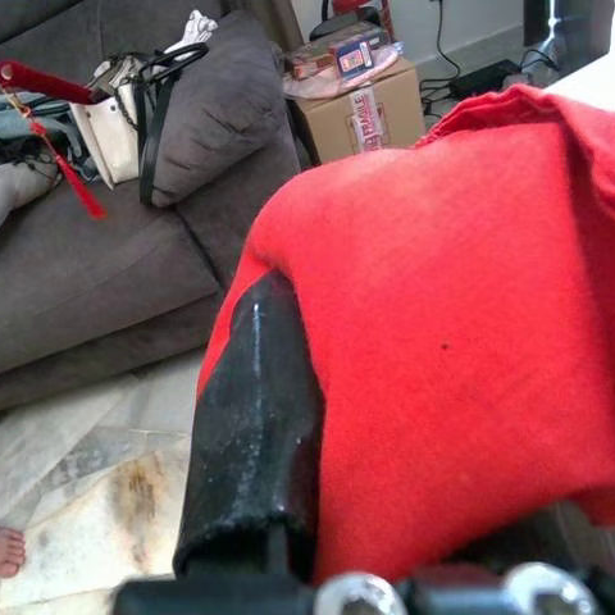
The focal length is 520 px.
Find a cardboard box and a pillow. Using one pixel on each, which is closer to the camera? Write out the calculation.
Cardboard box: at (341, 127), depth ~ 100.7 cm
Pillow: at (227, 105), depth ~ 77.9 cm
Depths: 77.9 < 100.7
Closer: pillow
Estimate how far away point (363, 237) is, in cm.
6.2
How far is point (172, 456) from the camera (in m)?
1.027
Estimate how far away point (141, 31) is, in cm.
114.2
